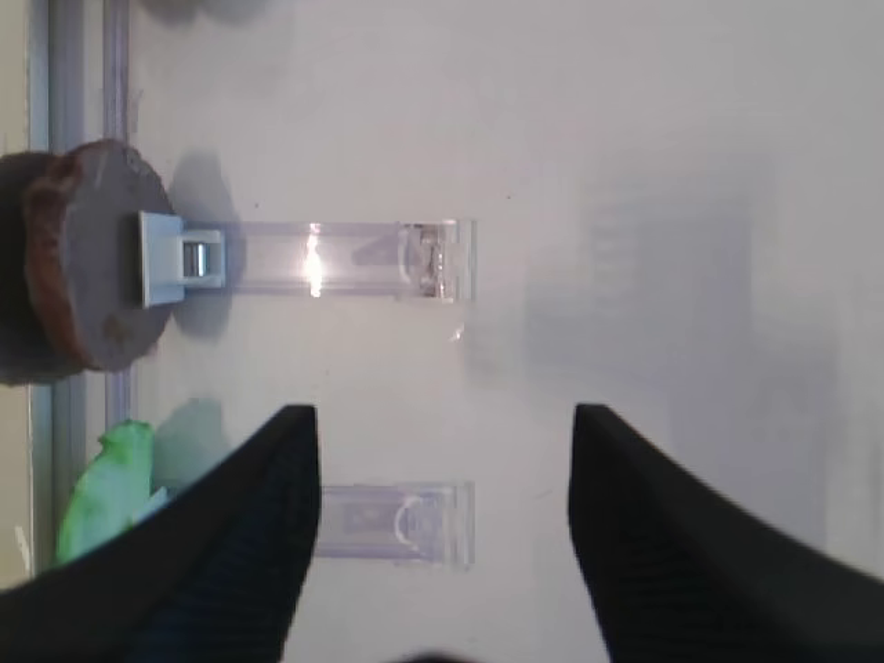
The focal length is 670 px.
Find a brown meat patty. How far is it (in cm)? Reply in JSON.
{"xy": [84, 256], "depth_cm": 24.6}
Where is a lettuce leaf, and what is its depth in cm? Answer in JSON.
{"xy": [111, 484], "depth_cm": 26.5}
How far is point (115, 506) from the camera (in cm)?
26.9
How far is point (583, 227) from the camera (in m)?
0.316
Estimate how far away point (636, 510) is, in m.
0.088
